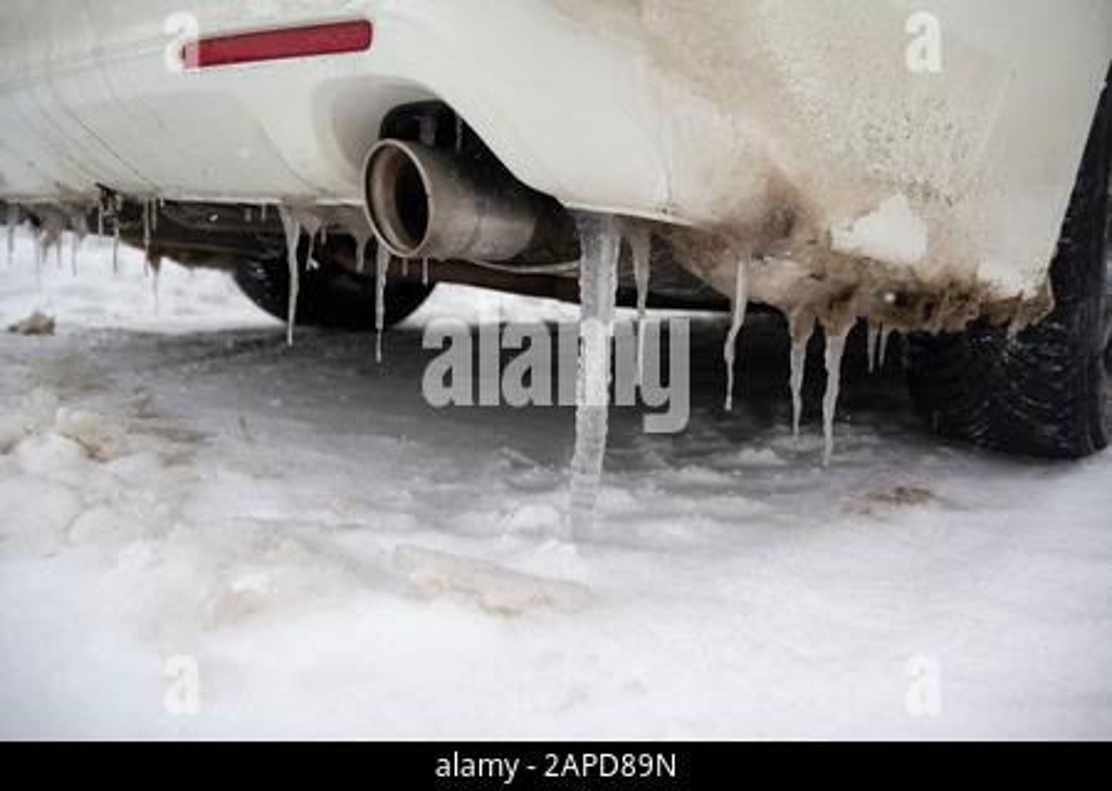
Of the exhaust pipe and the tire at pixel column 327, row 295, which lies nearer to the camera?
the exhaust pipe
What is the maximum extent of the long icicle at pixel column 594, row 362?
8.7 inches
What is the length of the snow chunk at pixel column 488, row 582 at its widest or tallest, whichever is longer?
5.0 inches
